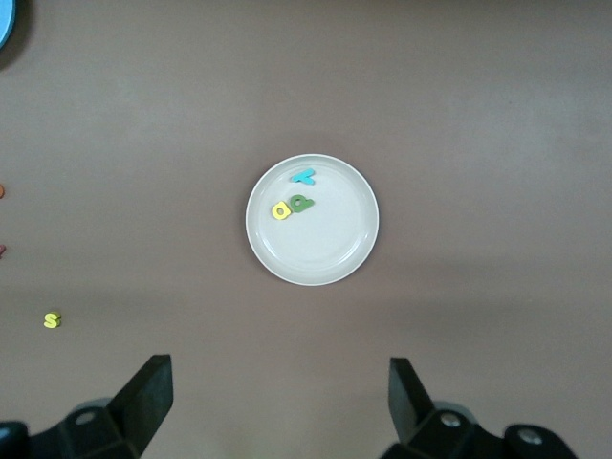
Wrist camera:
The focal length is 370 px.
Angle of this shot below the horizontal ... 81 degrees
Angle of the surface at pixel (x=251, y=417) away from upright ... 90 degrees
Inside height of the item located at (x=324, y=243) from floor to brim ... 0.02 m
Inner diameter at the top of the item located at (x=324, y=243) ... 0.18 m
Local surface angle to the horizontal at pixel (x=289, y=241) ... 2 degrees
